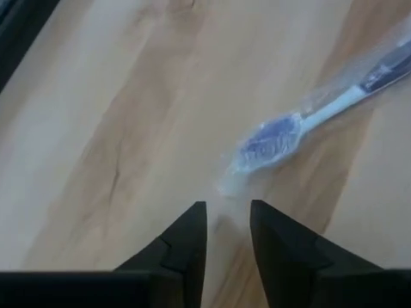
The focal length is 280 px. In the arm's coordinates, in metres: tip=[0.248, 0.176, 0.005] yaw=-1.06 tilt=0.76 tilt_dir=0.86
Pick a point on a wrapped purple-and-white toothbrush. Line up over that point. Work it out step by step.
Wrapped purple-and-white toothbrush: pixel (273, 139)
Spot straight below the gripper: (238, 211)
Gap right in the image ≈ 0.018 m
Gap up in the image ≈ 0.031 m
Image right, in the arm's axes = (cos(yaw), sin(yaw)) = (cos(-1.06), sin(-1.06)) = (0.489, -0.872)
Image up, in the arm's axes = (-sin(yaw), cos(yaw)) = (0.872, 0.489)
Move = gap right × image right + gap up × image up = 0.018 × (0.489, -0.872) + 0.031 × (0.872, 0.489) = (0.036, -0.001) m
Target = tip + move = (0.248, 0.176) + (0.036, -0.001) = (0.284, 0.175) m
Distance to move = √(0.036² + (-0.001)²) = 0.036 m
Lined up before moving (within 0.02 m)? 0.036 ≥ 0.02, so no
